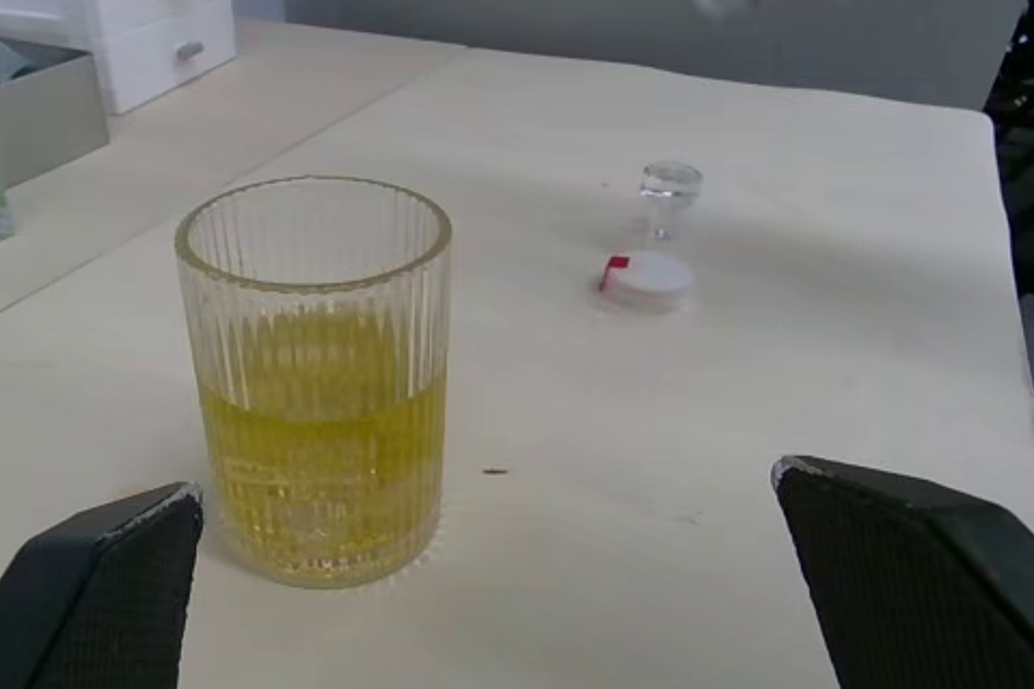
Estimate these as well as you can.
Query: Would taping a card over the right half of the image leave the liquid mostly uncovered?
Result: Yes
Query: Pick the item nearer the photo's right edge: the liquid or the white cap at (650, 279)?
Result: The white cap
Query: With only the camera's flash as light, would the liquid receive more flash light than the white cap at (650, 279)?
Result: Yes
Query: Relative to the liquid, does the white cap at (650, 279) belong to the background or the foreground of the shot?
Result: The background
